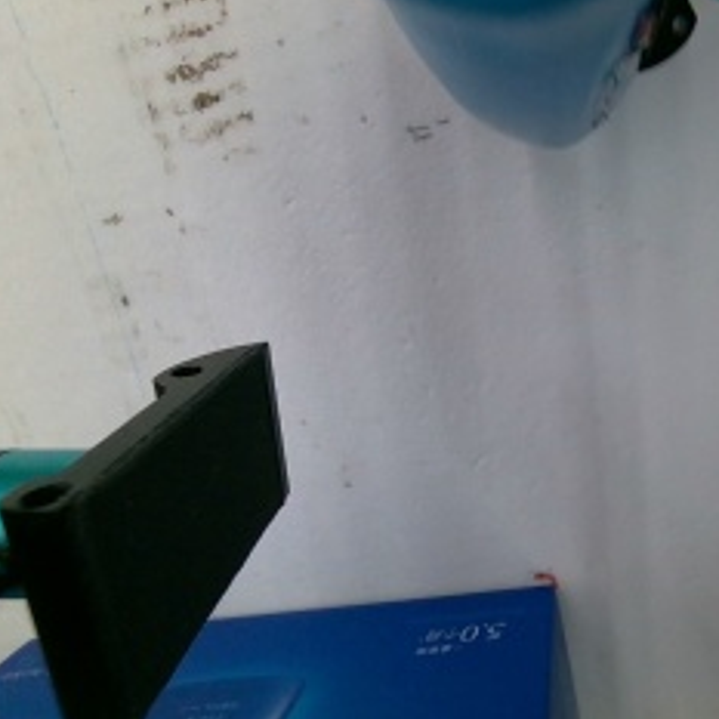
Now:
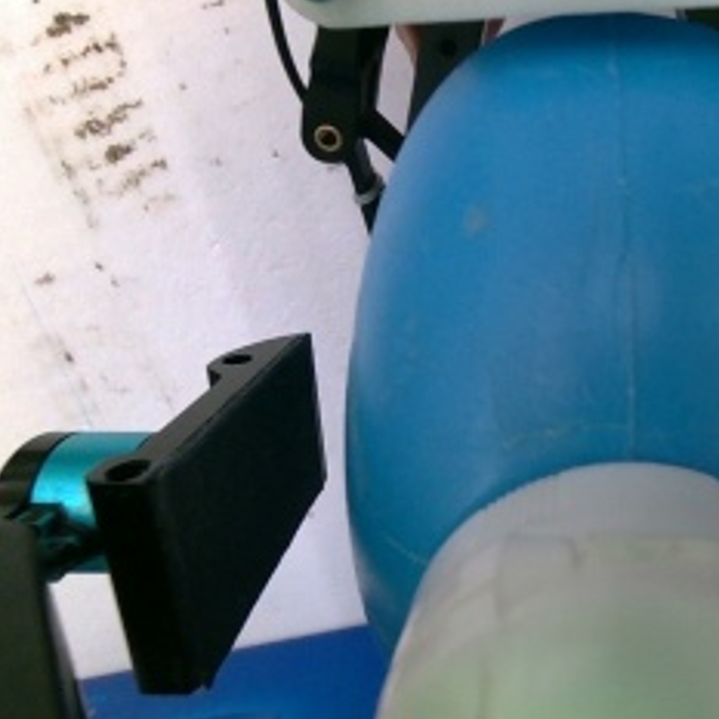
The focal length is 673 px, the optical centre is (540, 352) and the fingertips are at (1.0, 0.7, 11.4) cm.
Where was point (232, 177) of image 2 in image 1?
[317, 137]
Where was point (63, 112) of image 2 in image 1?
[156, 55]
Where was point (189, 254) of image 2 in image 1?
[263, 209]
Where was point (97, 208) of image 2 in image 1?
[176, 153]
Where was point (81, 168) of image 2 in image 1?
[167, 111]
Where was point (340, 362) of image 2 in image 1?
[398, 333]
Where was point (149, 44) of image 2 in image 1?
out of view
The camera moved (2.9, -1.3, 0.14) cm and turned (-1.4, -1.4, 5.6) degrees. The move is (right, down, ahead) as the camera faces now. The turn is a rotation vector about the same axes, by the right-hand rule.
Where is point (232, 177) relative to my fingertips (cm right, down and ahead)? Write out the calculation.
Match in image 1: (317, 137)
Lens distortion: small
Corrected for the turn = (317, 137) rotated by (1.4, 1.4, -5.6) degrees = (313, 143)
Disparity in x = 313 - 232 = 81 px
Pixels from centre = 313 - 540 = -227 px
Depth = (focal length * move right - pixels from centre * move ahead) / disparity = (673 * 2.9 - (-227) * 0.14) / 81 = (1951.7 - (-31.78)) / 81 = 1983.48 / 81 = 24.5 cm
Right of the camera = (x - centre x) * depth / focal length = (232 - 540) * 24.5 / 673 = -11.2 cm
Down from the camera = (y - centre y) * depth / focal length = (177 - 352) * 24.5 / 673 = -6.4 cm
Offset = (right, down, depth) - fingertips = (-11.2, -6.4, 24.5) - (1.0, 0.7, 11.4) = (-12.2, -7.1, 13.1) cm
Between the fingers? no
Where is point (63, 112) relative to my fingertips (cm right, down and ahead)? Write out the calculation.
Match in image 1: (156, 55)
Lens distortion: small
Corrected for the turn = (156, 55) rotated by (1.4, 1.4, -5.6) degrees = (146, 78)
Disparity in x = 146 - 63 = 83 px
Pixels from centre = 146 - 540 = -394 px
Depth = (focal length * move right - pixels from centre * move ahead) / disparity = (673 * 2.9 - (-394) * 0.14) / 83 = (1951.7 - (-55.16)) / 83 = 2006.86 / 83 = 24.2 cm
Right of the camera: about -17.4 cm
Down from the camera: about -8.7 cm
Offset = (right, down, depth) - fingertips = (-17.4, -8.7, 24.2) - (1.0, 0.7, 11.4) = (-18.4, -9.4, 12.8) cm
Between the fingers? no
